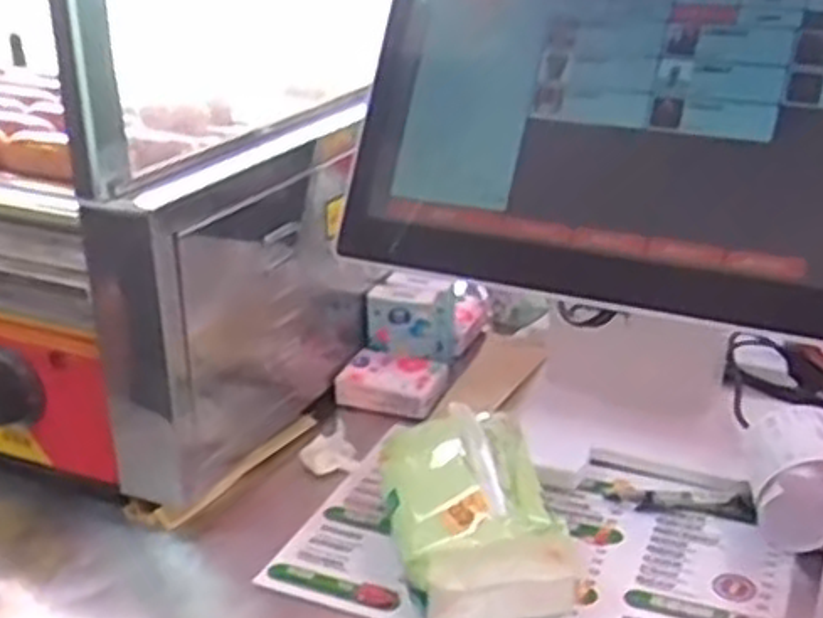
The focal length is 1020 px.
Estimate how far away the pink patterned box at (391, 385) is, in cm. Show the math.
Endpoints: (337, 375), (443, 395)
True size ≈ 8.5 cm
Apparent size = √((443 - 337)² + (395 - 375)²) = 108 px
Depth = focal length × true size / apparent size = 1020 × 8.5 / 108 = 80.3 cm
